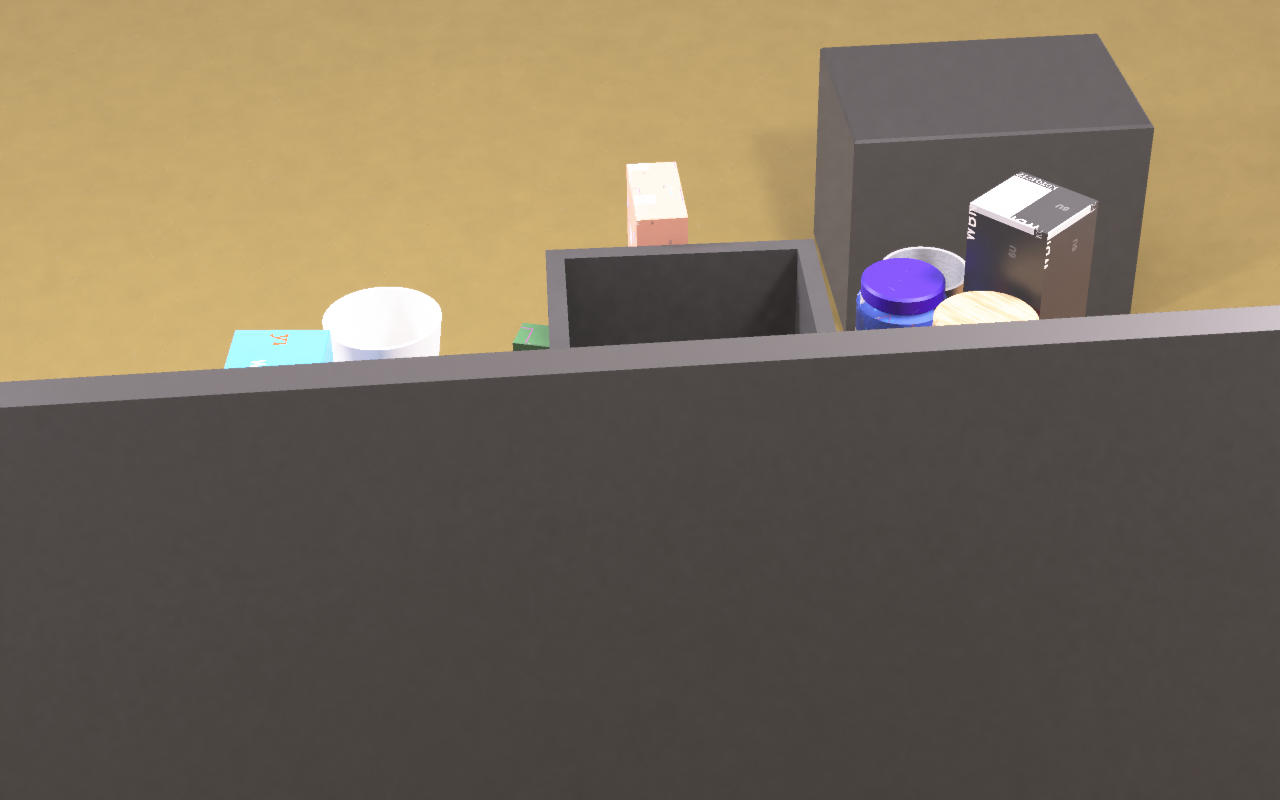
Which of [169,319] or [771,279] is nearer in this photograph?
[771,279]

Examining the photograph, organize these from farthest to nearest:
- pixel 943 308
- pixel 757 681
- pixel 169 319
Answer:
pixel 169 319
pixel 943 308
pixel 757 681

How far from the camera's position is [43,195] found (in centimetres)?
371.6

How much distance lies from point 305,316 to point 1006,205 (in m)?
1.895

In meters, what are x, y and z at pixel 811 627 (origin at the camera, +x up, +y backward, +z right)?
(-0.108, -1.064, 0.081)

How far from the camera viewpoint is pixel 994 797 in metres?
1.138

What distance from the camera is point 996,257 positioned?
1.676m

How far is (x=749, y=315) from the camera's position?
169.6 cm

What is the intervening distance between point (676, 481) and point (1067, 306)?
30.06 inches

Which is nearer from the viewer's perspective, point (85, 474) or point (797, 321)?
point (85, 474)

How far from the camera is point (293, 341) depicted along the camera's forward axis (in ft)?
5.205

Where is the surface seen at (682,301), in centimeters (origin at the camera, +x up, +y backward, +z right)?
(7.4, -168.5, 3.2)

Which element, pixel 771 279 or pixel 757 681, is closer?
pixel 757 681

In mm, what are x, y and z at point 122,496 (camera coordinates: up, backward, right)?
(-42, -986, -227)

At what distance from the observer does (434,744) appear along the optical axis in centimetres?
108.4

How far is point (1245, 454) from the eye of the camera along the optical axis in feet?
3.375

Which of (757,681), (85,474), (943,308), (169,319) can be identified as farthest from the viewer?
(169,319)

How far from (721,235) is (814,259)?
1.933 meters

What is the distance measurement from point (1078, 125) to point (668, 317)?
1.625m

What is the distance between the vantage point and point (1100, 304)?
10.923 feet

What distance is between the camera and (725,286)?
168.0cm

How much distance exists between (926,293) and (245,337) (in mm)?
508

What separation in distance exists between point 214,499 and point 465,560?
0.382ft
